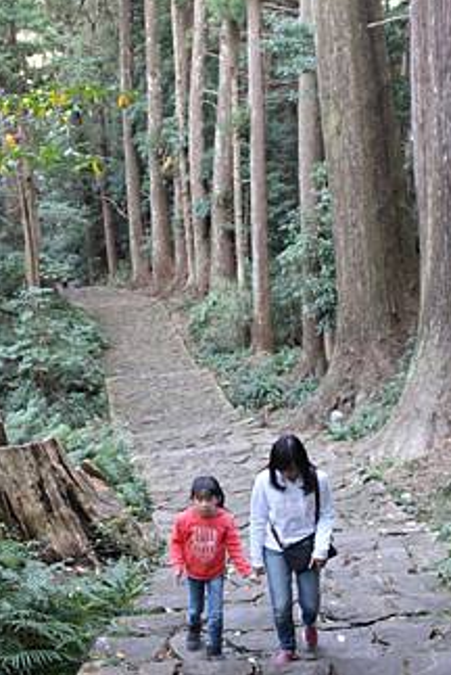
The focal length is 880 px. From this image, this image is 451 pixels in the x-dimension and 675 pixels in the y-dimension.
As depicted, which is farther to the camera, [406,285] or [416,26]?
[406,285]

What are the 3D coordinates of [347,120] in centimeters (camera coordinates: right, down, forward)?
(144, -257, 1018)

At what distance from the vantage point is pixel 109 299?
2660 centimetres

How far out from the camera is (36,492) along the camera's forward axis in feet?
19.2

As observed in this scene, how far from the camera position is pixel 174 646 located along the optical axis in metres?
4.68

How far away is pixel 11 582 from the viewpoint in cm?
469

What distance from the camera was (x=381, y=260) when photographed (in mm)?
10358

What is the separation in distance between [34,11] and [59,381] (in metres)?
7.13

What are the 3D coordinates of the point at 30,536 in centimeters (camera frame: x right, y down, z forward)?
(-125, 126, 572)

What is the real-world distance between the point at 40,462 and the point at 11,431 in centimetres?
563

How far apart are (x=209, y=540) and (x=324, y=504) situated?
610 mm

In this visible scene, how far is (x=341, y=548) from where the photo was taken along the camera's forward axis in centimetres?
644

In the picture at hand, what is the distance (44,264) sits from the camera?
2193cm

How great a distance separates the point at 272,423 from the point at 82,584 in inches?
317

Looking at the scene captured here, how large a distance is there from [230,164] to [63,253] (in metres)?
15.0

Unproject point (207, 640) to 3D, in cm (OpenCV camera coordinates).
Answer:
(-9, 155, 470)

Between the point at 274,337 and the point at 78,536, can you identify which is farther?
the point at 274,337

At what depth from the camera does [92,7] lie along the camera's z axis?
101ft

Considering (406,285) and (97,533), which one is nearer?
(97,533)

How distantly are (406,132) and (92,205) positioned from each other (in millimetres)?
16716

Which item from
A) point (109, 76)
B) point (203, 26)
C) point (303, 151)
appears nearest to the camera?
point (303, 151)

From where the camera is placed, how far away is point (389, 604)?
5.05m

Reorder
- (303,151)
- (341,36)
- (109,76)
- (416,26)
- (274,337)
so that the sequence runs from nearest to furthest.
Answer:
(416,26) → (341,36) → (303,151) → (274,337) → (109,76)
